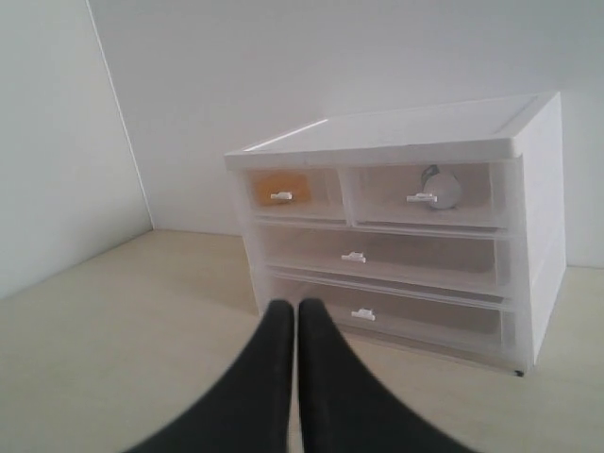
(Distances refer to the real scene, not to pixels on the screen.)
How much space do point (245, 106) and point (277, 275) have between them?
0.406m

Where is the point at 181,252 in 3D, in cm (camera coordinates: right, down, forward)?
(-26.4, 10.1, 103.6)

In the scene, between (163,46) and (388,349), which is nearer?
(388,349)

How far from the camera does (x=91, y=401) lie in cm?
55.1

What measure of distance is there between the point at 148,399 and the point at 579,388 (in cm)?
44.7

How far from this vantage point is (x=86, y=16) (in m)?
1.077

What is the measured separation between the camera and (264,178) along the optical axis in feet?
1.965

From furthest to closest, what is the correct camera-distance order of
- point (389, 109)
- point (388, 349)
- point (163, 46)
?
point (163, 46), point (389, 109), point (388, 349)

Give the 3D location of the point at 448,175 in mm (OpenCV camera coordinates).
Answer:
(147, -32, 462)

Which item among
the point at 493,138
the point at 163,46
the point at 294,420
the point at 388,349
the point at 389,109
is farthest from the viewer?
the point at 163,46

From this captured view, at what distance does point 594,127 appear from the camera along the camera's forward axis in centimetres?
58.8

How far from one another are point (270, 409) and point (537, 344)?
19.74 inches

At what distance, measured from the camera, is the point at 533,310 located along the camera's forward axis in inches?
18.37

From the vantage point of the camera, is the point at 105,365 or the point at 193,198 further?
the point at 193,198

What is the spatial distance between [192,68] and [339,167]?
569mm

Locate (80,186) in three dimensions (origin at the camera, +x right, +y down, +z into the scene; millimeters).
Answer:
(-509, -48, 1085)

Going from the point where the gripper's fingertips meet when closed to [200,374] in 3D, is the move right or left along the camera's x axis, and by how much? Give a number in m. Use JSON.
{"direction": "left", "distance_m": 0.120}

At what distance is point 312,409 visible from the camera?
75 millimetres

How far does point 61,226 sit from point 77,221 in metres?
0.039

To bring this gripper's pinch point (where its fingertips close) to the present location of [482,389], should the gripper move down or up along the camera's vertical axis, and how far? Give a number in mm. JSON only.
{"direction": "down", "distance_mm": 145}

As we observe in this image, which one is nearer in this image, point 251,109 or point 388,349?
point 388,349

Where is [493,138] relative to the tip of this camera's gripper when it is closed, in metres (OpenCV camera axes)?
(0.170, -0.092, 0.291)

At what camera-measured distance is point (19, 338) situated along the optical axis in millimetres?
756

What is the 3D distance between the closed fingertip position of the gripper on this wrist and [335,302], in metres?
0.491

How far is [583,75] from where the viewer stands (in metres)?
0.575

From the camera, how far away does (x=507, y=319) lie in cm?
47.0

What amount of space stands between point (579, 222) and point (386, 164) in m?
0.336
